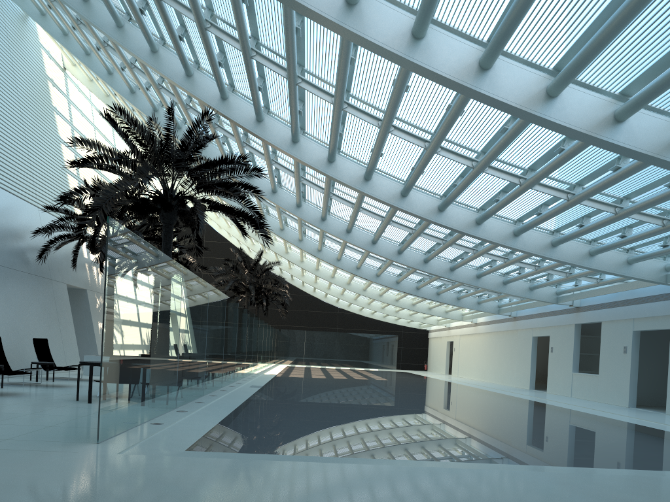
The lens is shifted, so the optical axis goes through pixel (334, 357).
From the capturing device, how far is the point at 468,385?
26080mm

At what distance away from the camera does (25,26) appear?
70.5 feet

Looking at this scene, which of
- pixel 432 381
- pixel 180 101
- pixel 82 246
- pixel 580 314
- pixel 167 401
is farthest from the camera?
pixel 432 381

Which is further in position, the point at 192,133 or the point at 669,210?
the point at 192,133

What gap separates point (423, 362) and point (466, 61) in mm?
38046

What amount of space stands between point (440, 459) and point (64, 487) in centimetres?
421

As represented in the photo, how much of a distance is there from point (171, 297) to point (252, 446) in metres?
3.77

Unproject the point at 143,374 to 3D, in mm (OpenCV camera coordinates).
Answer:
(-2799, 251, 8344)

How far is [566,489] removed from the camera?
5.52 meters

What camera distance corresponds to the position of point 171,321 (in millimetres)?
9896

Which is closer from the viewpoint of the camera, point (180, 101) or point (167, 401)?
point (167, 401)

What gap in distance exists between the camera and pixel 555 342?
21.9m

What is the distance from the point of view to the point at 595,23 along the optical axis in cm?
646

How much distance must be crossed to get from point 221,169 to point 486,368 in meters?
20.6

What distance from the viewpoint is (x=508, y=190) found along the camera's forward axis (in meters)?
12.1

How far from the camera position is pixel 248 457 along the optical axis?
6.45 meters

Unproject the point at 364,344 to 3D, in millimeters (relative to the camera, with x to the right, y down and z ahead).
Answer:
(2209, -931, 43278)

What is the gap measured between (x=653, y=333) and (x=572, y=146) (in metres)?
11.4

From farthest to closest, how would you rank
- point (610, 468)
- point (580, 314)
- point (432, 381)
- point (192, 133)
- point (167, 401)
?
point (432, 381), point (580, 314), point (192, 133), point (167, 401), point (610, 468)

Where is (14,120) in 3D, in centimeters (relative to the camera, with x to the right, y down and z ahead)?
(-1077, -794, 1914)

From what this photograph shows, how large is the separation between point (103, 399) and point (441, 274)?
14928 mm

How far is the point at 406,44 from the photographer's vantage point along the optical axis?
7355mm

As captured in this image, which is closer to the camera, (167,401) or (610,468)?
(610,468)
